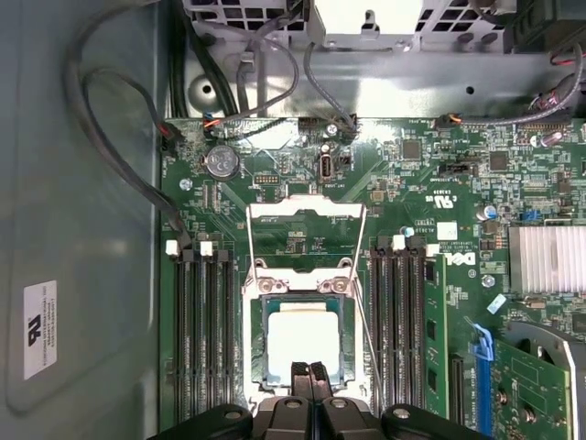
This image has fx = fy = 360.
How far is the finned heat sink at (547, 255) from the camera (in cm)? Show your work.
True span ≈ 4.1 cm
Endpoints: (547, 227), (548, 293)
Span in the image = √((548 − 547)² + (293 − 227)²) = 66 px
Depth = focal length × true span ÷ span in the image = 360 × 4.1 ÷ 66 = 22.4 cm
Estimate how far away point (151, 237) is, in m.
0.223
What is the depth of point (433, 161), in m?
0.236
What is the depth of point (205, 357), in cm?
22.4
